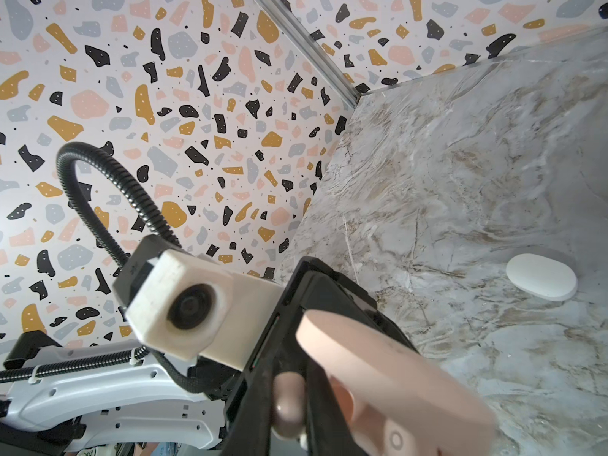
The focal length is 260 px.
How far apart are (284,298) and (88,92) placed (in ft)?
2.062

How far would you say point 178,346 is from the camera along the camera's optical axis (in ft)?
0.315

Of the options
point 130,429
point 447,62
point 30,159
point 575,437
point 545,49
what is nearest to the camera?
point 575,437

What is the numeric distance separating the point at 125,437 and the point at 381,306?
0.422 m

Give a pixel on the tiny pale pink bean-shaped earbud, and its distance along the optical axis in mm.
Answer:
(288, 405), 76 mm

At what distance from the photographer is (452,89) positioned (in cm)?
53.2

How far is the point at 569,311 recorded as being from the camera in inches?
11.63

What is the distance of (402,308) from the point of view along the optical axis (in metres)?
0.426

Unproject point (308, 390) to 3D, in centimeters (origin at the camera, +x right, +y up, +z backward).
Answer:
(0.1, -4.6, -7.7)

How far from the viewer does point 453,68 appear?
57.4cm

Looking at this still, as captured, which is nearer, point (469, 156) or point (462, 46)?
point (469, 156)

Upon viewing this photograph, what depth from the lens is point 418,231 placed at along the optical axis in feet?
1.514

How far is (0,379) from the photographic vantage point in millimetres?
259

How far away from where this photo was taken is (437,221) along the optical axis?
0.443m

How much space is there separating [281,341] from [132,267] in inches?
3.10

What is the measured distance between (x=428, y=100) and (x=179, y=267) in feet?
2.071

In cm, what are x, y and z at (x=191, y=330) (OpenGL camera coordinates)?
(-4.6, -3.9, -10.1)
